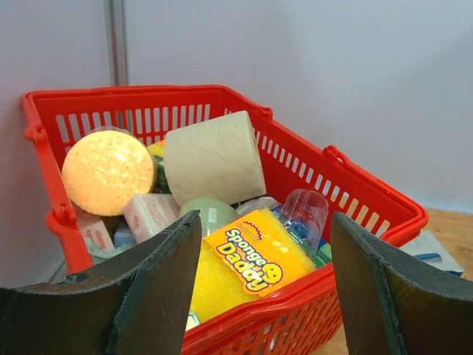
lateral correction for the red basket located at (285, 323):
right
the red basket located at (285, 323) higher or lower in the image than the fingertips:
lower
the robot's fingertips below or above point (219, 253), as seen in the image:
above
